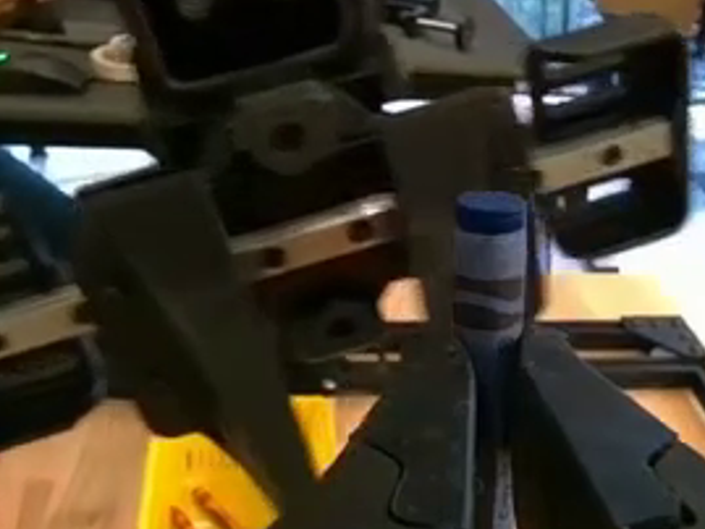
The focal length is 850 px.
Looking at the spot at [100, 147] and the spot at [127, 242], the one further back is the spot at [100, 147].
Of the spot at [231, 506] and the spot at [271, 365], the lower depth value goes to the spot at [271, 365].
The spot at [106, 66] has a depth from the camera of 1047 mm.
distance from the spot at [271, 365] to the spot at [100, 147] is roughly 893 mm
